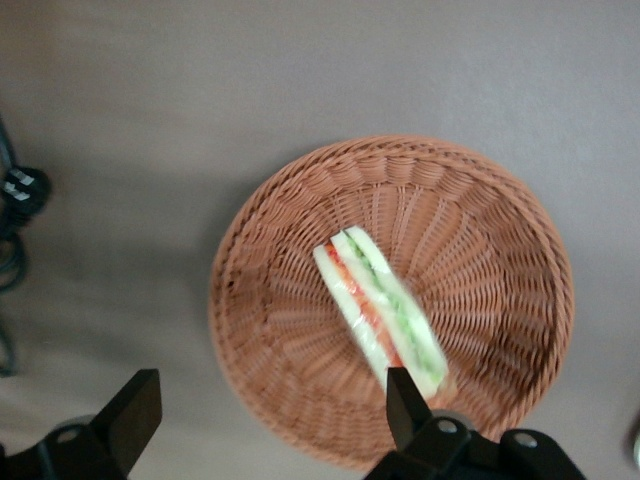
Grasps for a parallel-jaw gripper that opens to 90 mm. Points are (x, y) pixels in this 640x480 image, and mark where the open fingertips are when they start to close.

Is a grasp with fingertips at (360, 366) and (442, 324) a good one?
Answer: Yes

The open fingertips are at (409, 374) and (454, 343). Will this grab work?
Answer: Yes

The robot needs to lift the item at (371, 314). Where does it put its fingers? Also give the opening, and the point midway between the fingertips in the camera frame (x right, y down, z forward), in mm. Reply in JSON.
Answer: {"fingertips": [[345, 373], [453, 308]], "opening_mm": 90, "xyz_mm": [53, 69, 273]}

